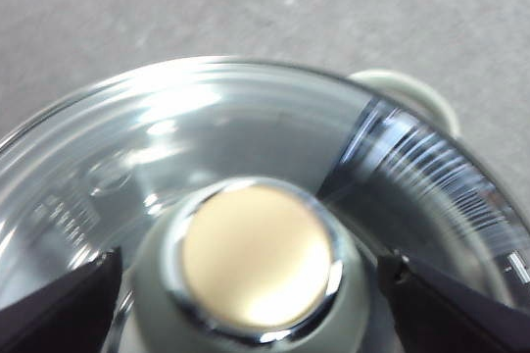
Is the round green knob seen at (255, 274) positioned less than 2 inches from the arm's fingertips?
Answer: yes
